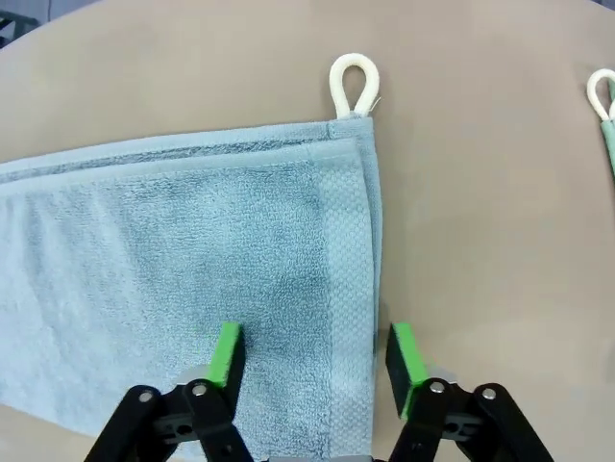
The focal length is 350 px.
Question: Need depth of the spot at (x=385, y=438) from the camera.
Answer: Depth: 16.9 cm.

Question: How far does the pale grey-blue towel at pixel (x=173, y=260) lie from the point of view of this shot?
Answer: Estimated at 15.9 cm.

Question: Can you tell how far the spot at (x=387, y=411) is from the camera?
Answer: About 16.6 cm.

Question: Checking: how far is the pale grey-blue towel at pixel (x=173, y=260) from the spot at (x=385, y=438)?
Answer: 14.8 cm

Question: The spot at (x=361, y=14) or the spot at (x=389, y=399), farther from camera?
Answer: The more distant is the spot at (x=389, y=399).

Question: Camera distance of the spot at (x=603, y=227)?
Answer: The camera is 14.3 cm from the spot at (x=603, y=227).

Question: The spot at (x=603, y=227) and the spot at (x=387, y=411): distance?
Answer: The distance is about 15.8 cm.

Question: Distance from the spot at (x=607, y=233) to the spot at (x=389, y=399)?
Answer: It comes to 15.4 cm.

